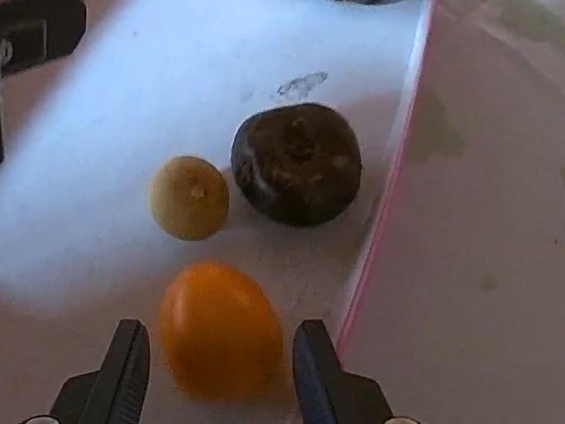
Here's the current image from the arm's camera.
Input: Looking from the camera, on which side of the dark wrinkled fruit located at (x=297, y=163) would you find the small yellow fruit located at (x=190, y=196), left or right? Return JSON.
Output: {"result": "left"}
Input: Assuming x increases rightward, does the small yellow fruit located at (x=190, y=196) have a larger x-coordinate than the image's centre pixel? Return JSON.
Output: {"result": "no"}
